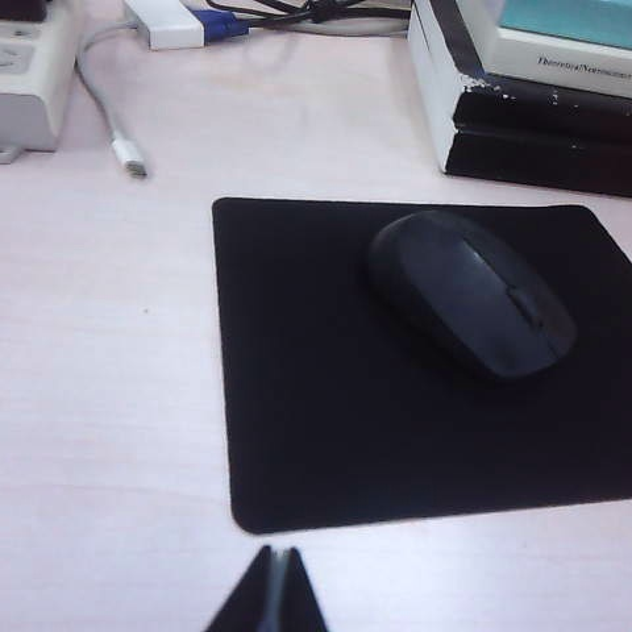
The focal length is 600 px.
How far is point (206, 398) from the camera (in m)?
0.221
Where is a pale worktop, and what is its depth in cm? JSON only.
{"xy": [50, 395], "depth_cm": 21.2}
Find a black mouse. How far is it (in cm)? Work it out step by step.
Position in the image: (472, 292)
Endpoints: (388, 225), (555, 364)
Span in the image = sqrt((555 - 388)^2 + (364 - 225)^2) = 217 px
Actual span ≈ 9.3 cm
Distance from the camera = focal length * actual span / span in the image = 600 * 9.3 / 217 = 25.7 cm
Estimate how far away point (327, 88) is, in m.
0.416
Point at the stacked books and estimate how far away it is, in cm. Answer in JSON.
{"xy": [590, 92], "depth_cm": 35.9}
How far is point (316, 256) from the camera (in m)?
0.285
